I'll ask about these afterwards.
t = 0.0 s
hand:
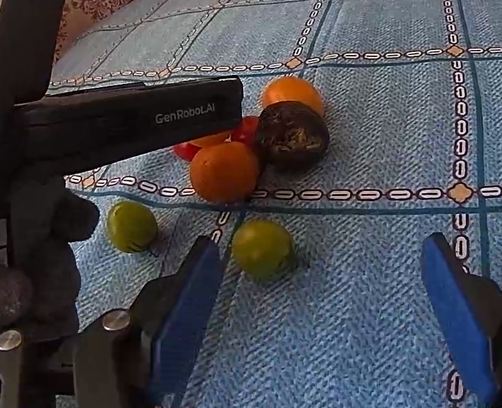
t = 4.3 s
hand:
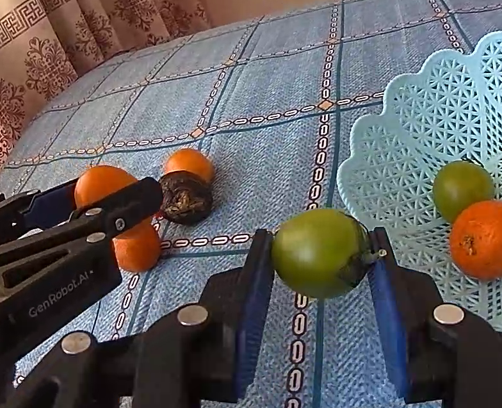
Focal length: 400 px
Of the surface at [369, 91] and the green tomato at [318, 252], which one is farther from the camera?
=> The surface at [369, 91]
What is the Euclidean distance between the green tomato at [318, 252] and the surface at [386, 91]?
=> Around 15.7 centimetres
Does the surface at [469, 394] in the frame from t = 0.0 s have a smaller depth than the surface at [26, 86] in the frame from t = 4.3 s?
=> Yes
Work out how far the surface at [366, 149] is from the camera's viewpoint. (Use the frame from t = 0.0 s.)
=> Around 22.1 centimetres
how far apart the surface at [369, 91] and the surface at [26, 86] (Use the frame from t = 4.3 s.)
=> Around 67.8 centimetres
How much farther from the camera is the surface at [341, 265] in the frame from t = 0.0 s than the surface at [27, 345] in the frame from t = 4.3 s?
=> 7.8 centimetres
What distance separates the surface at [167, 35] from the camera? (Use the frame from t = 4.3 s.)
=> Around 90.7 centimetres
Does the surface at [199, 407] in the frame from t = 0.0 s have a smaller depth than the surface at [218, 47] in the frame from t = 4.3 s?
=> Yes
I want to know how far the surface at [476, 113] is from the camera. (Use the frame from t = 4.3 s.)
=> Around 22.6 centimetres
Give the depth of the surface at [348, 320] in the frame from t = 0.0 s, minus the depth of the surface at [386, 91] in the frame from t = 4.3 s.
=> -6.1 centimetres
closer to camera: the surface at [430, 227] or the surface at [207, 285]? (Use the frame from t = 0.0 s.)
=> The surface at [207, 285]
